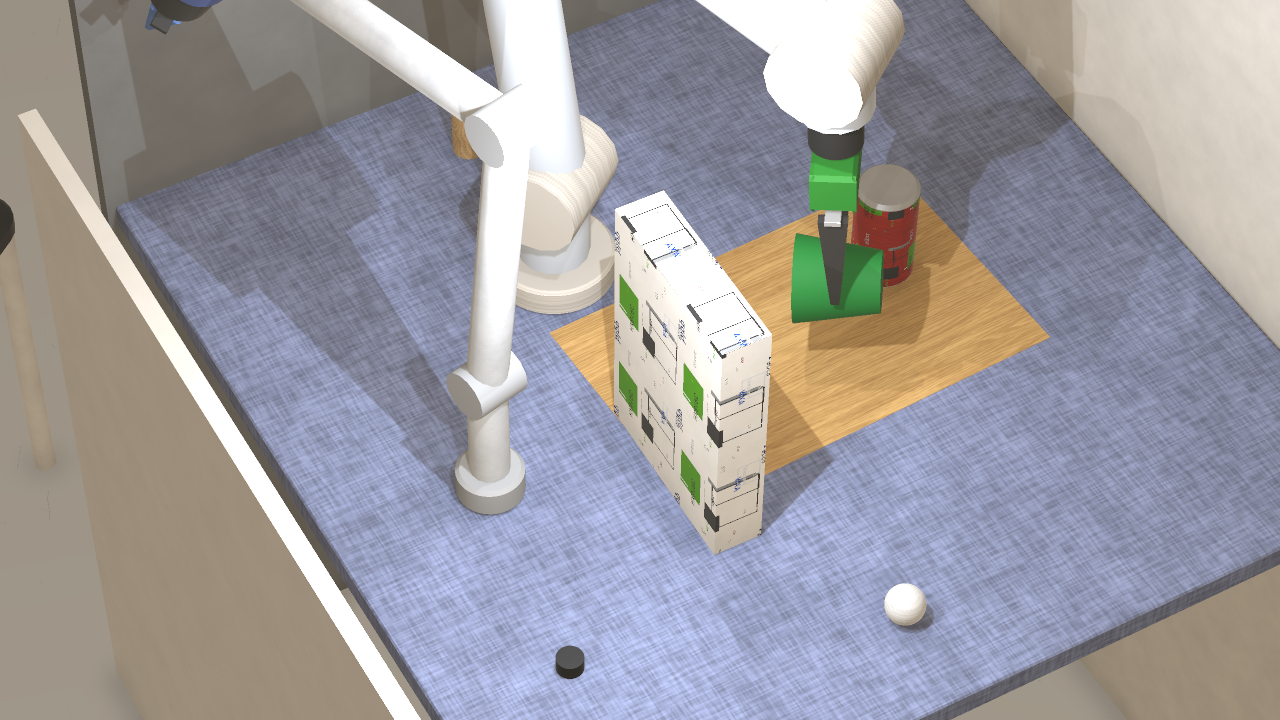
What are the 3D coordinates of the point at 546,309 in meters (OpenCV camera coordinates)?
(-0.095, -0.052, 3.538)

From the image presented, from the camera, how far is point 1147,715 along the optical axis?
13.581 ft

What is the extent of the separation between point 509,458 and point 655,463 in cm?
15.0

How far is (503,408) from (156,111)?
560 mm

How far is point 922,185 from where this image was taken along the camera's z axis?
367.2 centimetres

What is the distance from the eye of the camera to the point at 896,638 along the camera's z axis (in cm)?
328.0

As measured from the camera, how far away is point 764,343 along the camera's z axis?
123.71 inches

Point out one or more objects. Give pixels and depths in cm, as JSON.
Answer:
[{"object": "cap", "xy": [570, 662], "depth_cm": 323.9}, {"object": "cup", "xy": [853, 288], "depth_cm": 337.3}]

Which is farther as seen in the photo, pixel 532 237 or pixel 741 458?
pixel 532 237

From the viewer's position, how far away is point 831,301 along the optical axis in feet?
11.03

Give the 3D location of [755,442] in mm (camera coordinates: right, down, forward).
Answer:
(108, 77, 3245)

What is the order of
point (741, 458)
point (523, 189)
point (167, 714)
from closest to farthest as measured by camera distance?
point (523, 189)
point (741, 458)
point (167, 714)

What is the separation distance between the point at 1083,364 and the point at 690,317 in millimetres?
534

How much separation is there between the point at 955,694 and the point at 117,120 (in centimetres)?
105.0

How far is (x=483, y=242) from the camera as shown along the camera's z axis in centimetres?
308.0

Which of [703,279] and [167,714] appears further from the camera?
[167,714]

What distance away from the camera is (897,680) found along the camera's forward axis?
3248mm

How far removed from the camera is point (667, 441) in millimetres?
3346
